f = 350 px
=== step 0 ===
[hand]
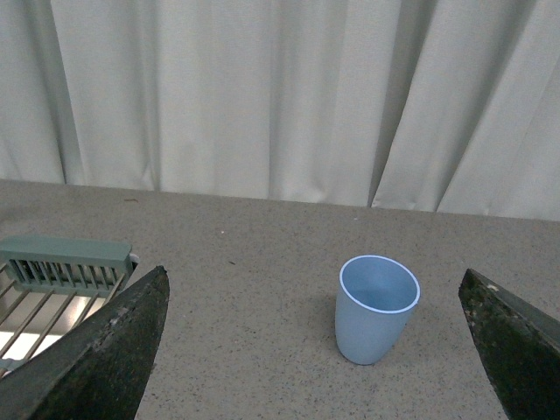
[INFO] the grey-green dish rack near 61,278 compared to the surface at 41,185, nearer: grey-green dish rack near 61,278
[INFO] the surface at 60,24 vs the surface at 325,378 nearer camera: surface at 325,378
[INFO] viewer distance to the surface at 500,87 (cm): 51.6
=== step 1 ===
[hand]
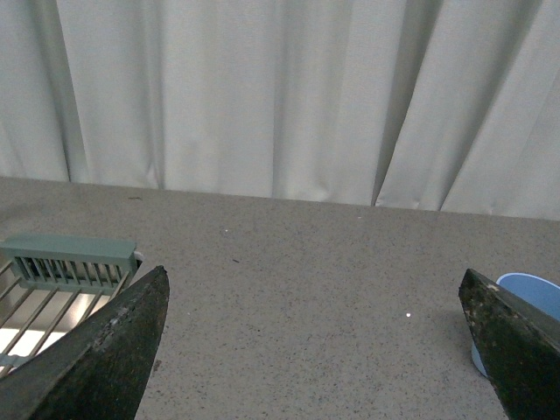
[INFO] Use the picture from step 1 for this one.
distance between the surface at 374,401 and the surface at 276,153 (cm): 41.5
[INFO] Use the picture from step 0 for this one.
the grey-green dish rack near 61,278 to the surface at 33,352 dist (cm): 11.6
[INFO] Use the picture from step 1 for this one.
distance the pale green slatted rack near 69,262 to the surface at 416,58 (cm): 58.7
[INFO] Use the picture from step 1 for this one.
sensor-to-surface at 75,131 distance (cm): 63.8
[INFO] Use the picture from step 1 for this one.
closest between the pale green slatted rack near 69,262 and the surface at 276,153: pale green slatted rack near 69,262
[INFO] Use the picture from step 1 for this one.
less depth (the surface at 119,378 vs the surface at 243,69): surface at 119,378
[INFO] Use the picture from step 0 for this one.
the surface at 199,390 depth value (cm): 34.8
